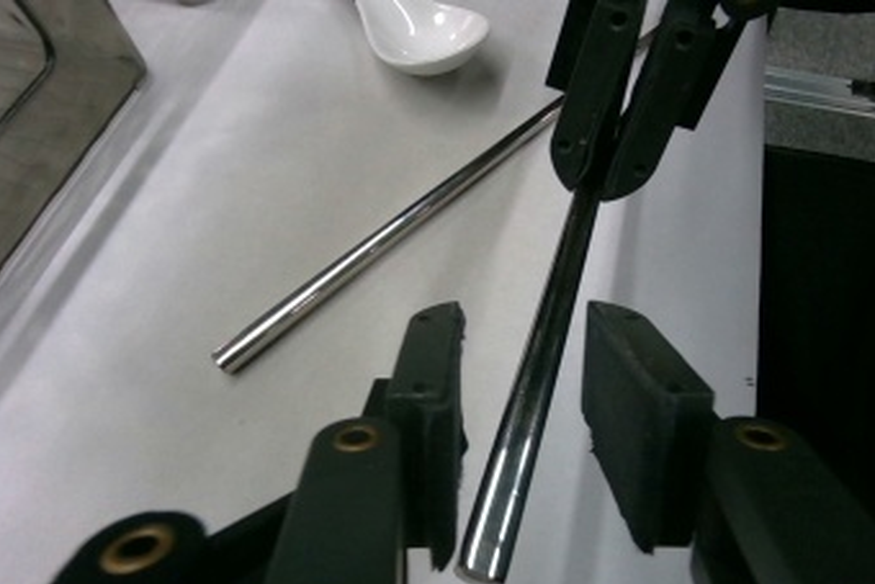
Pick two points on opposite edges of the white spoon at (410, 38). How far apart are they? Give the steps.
Actual size ≈ 4.7 cm
Edge pixels: (366, 38), (485, 38)
Apparent size = 485 − 366 = 119 px
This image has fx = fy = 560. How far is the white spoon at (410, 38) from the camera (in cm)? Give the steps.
Distance = focal length × actual size / apparent size = 560 × 4.7 / 119 = 22.1 cm
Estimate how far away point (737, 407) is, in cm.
16.4
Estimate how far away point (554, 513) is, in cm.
15.1
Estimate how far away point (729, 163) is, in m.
0.205
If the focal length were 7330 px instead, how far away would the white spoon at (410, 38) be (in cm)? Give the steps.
Distance = focal length × actual size / apparent size = 7330 × 4.7 / 119 = 289.5 cm
